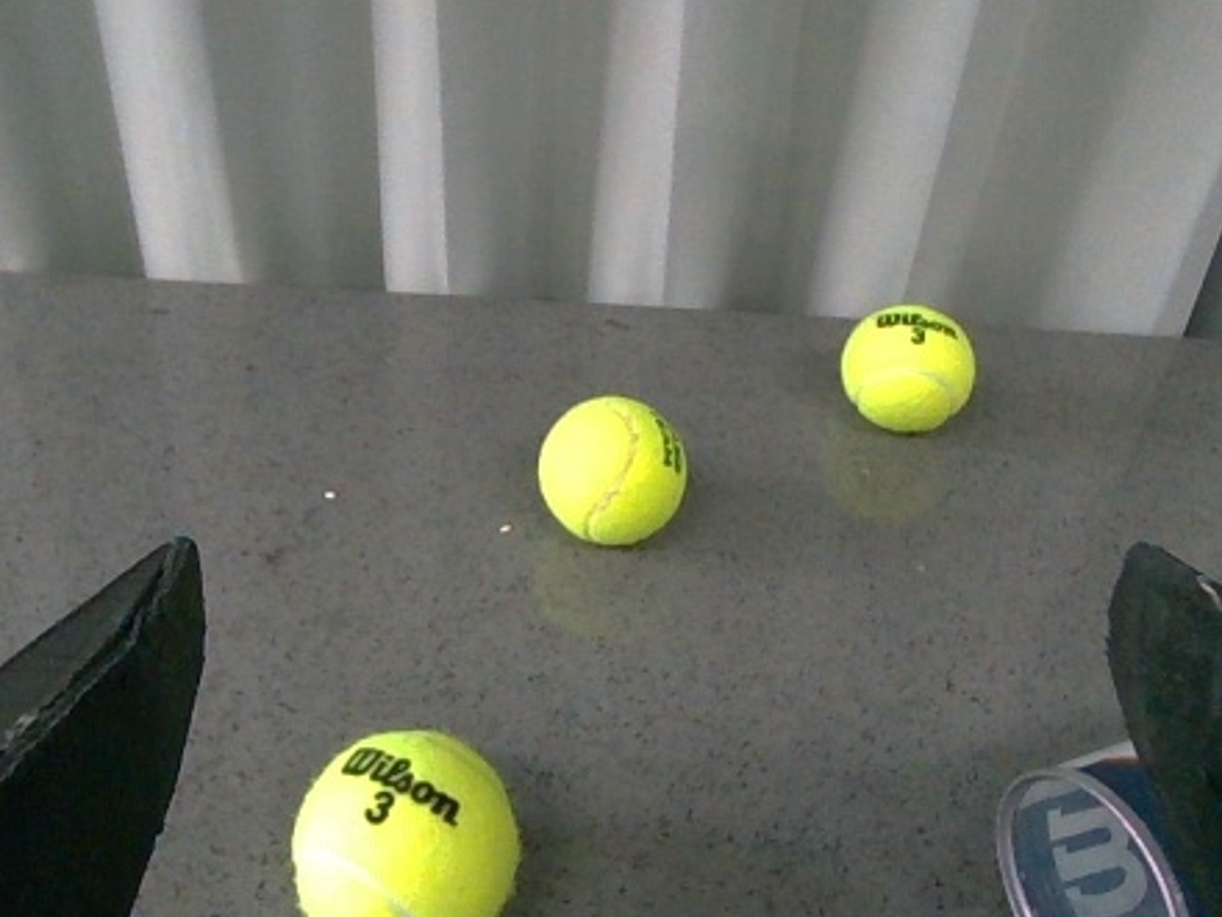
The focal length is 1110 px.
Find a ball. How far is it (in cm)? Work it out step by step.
Position in the image: (409, 846)
Opposite edges: (293, 851), (517, 851)
Apparent size = 517 - 293 = 224 px
Real size ≈ 6.6 cm
Distance = focal length · real size / apparent size = 1110 · 6.6 / 224 = 32.7 cm
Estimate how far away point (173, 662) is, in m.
0.092
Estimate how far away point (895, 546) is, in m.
0.523
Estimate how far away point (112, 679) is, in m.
0.081
